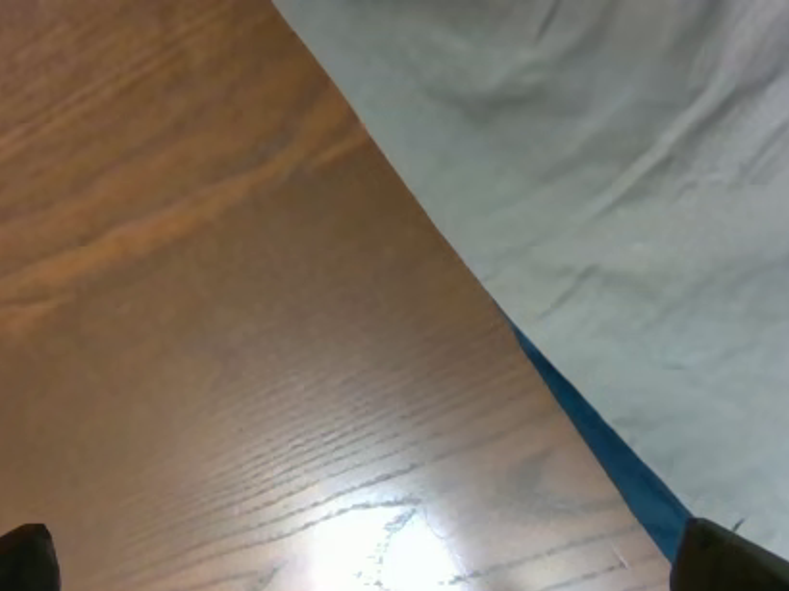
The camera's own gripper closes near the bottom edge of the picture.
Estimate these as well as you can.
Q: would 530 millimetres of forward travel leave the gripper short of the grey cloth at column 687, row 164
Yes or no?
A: No.
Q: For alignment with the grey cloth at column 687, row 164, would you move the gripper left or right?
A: right
